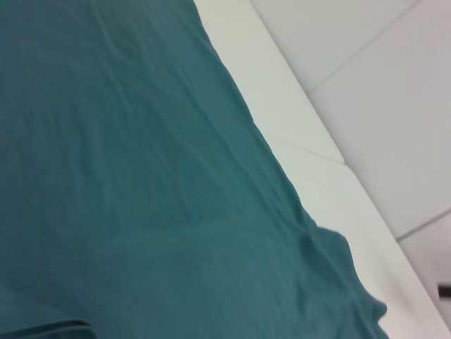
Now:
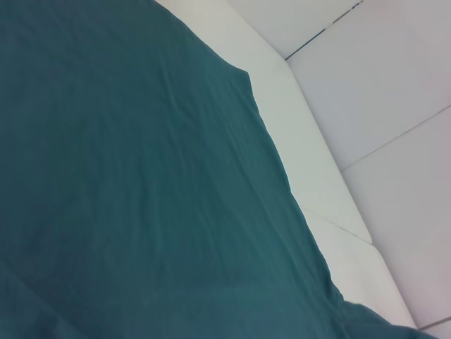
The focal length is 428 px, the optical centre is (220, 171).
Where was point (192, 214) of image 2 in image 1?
[142, 161]
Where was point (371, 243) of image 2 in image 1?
[344, 163]
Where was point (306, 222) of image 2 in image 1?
[271, 152]
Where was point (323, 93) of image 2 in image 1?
[281, 14]
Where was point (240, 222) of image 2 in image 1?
[198, 161]
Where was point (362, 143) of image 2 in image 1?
[326, 62]
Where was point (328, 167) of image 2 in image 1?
[293, 92]
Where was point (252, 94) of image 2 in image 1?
[201, 24]
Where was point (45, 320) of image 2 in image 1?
out of view
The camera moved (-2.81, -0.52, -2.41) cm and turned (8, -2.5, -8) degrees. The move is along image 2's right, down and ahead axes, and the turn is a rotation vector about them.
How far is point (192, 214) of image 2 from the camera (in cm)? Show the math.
Same point in image 1: (142, 161)
Lens distortion: small
Without the rotation = (142, 161) rotated by (-8, 2.5, 8) degrees = (159, 211)
Parallax in x = 159 - 192 = -33 px
Pixels from centre = 159 - 220 = -61 px
Depth = (focal length * move right - pixels from centre * move ahead) / parallax = (428 * (-2.81) - (-61) * (-2.41)) / (-33) = (-1202.68 - 147.01) / (-33) = -1349.69 / (-33) = 40.9 cm
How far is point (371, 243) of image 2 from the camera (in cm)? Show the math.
Same point in image 1: (344, 163)
Lens distortion: small
Without the rotation = (344, 163) rotated by (-8, 2.5, 8) degrees = (362, 242)
Parallax in x = 362 - 371 = -9 px, too small to triangulate
Depth ≈ 88.7 cm
